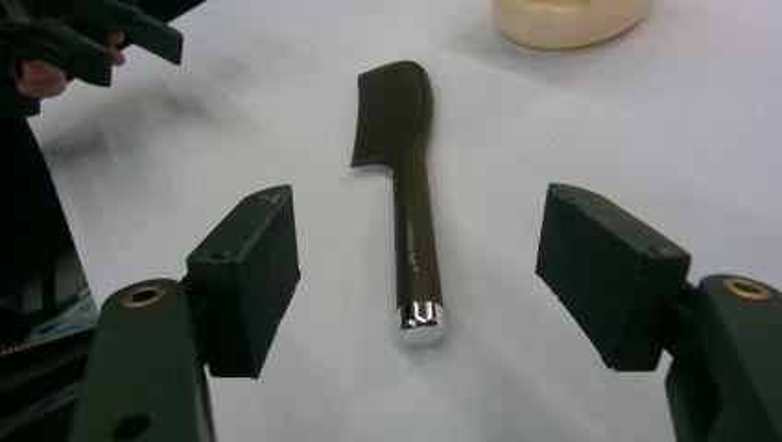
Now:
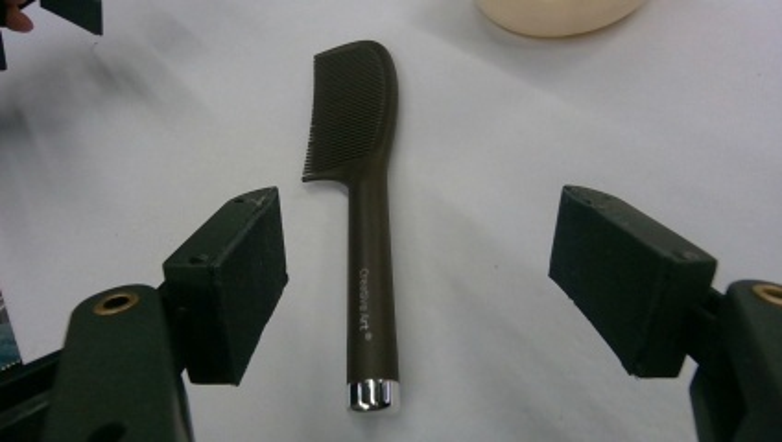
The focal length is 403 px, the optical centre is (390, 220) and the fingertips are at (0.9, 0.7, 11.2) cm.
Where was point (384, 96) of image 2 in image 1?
[420, 100]
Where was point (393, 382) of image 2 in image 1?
[439, 306]
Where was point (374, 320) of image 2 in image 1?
[421, 257]
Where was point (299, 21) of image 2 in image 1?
[344, 51]
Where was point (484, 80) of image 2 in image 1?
[506, 84]
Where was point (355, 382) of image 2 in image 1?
[405, 305]
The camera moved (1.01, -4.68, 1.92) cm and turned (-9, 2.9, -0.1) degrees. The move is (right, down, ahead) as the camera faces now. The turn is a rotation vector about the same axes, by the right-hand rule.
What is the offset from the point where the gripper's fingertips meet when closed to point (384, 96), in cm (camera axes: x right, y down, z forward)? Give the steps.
In image 1: (420, 100)
Lens distortion: small
Without the rotation = (420, 100) rotated by (9, -2.9, 0.1) degrees = (401, 28)
Shift in y = 28 − 96 = -68 px
Pixels from centre = 28 − 220 = -192 px
Depth = (focal length × move down − pixels from centre × move ahead) / shift = (403 × (-4.68) − (-192) × 1.92) / (-68) = (-1886.04 − (-368.64)) / (-68) = -1517.4 / (-68) = 22.3 cm
Right of the camera = (x − centre x) × depth / focal length = (384 − 390) × 22.3 / 403 = -0.3 cm
Down from the camera = (y − centre y) × depth / focal length = (96 − 220) × 22.3 / 403 = -6.9 cm
From the fingertips = (right, down, depth) − fingertips = (-0.3, -6.9, 22.3) − (0.9, 0.7, 11.2) = (-1.2, -7.6, 11.1) cm
Between the fingers? no
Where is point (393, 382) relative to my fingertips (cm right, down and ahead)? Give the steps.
In image 1: (439, 306)
Lens distortion: small
Without the rotation = (439, 306) rotated by (9, -2.9, 0.1) degrees = (417, 241)
Shift in y = 241 − 382 = -141 px
Pixels from centre = 241 − 220 = 21 px
Depth = (focal length × move down − pixels from centre × move ahead) / shift = (403 × (-4.68) − 21 × 1.92) / (-141) = (-1886.04 − 40.32) / (-141) = -1926.36 / (-141) = 13.7 cm
Right of the camera = (x − centre x) × depth / focal length = (393 − 390) × 13.7 / 403 = 0.1 cm
Down from the camera = (y − centre y) × depth / focal length = (382 − 220) × 13.7 / 403 = 5.5 cm
From the fingertips = (right, down, depth) − fingertips = (0.1, 5.5, 13.7) − (0.9, 0.7, 11.2) = (-0.8, 4.8, 2.5) cm
Between the fingers? no
